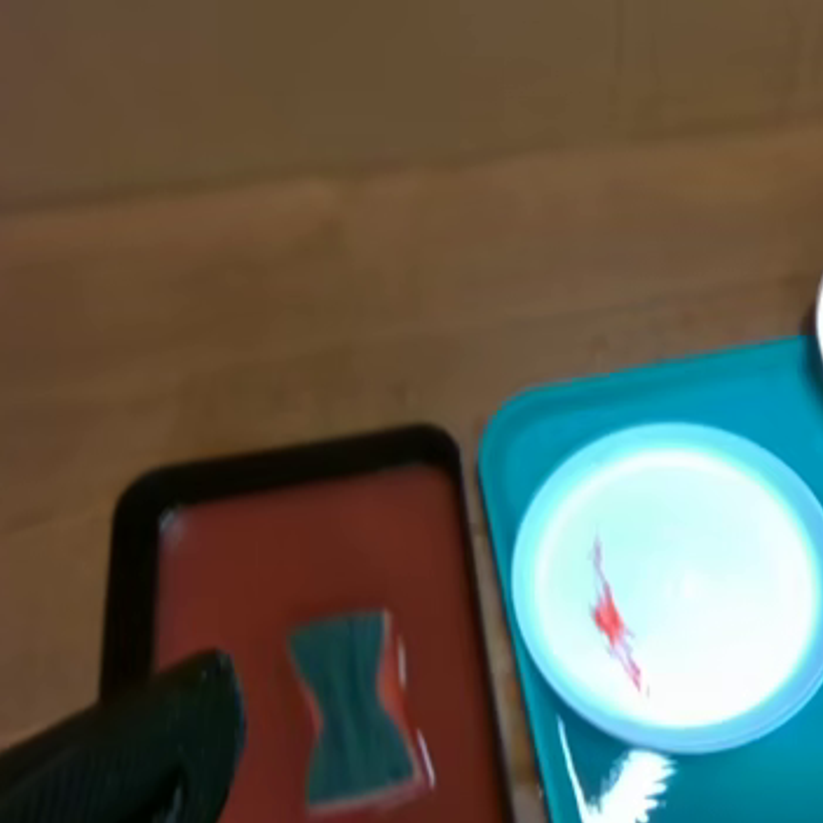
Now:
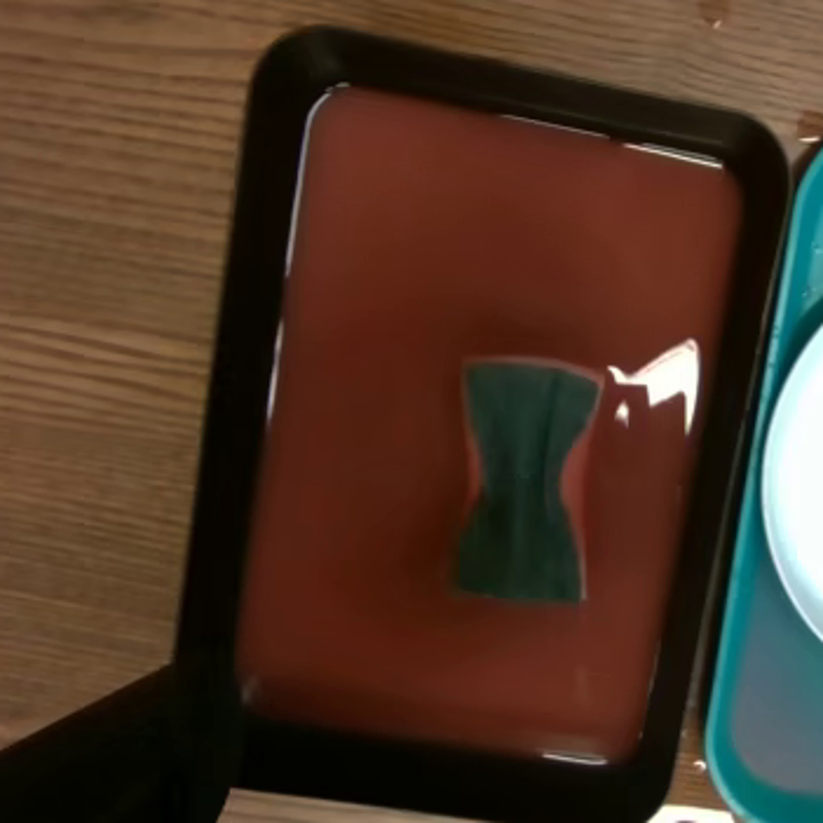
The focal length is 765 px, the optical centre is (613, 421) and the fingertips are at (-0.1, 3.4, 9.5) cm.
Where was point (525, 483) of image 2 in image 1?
[346, 702]
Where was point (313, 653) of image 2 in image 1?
out of view
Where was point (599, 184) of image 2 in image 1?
[354, 504]
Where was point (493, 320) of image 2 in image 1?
[301, 607]
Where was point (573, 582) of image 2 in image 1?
[405, 762]
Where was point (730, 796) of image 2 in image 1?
out of view
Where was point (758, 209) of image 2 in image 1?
[457, 477]
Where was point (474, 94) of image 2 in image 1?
[263, 480]
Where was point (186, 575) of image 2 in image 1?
out of view
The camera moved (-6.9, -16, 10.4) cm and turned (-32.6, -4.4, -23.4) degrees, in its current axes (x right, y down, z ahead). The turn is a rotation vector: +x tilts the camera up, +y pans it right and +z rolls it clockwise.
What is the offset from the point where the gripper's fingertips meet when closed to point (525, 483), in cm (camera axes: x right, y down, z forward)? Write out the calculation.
Match in image 1: (346, 702)
Lens distortion: small
Corrected for the turn = (346, 702) rotated by (32.6, 4.4, 23.4) degrees = (413, 148)
Parallax in y = 148 - 483 = -335 px
Pixels from centre = 148 - 421 = -273 px
Depth = (focal length * move down - pixels from centre * move ahead) / parallax = (765 * (-16) - (-273) * 10.4) / (-335) = (-12240 - (-2839.2)) / (-335) = -9400.8 / (-335) = 28.1 cm
Right of the camera = (x - centre x) * depth / focal length = (525 - 613) * 28.1 / 765 = -3.2 cm
Down from the camera = (y - centre y) * depth / focal length = (483 - 421) * 28.1 / 765 = 2.3 cm
Offset = (right, down, depth) - fingertips = (-3.2, 2.3, 28.1) - (-0.1, 3.4, 9.5) = (-3.1, -1.1, 18.6) cm
Between the fingers? no
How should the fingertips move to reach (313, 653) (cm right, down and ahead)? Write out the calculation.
Match in image 1: out of view, so can't triangulate
Estimated depth ≈ 31.0 cm
Right of the camera ≈ -12.3 cm
Down from the camera ≈ 9.5 cm
Offset = (right, down, depth) - fingertips = (-12.3, 9.5, 31.0) - (-0.1, 3.4, 9.5) = (-12.2, 6.1, 21.5) cm
Between the fingers? no
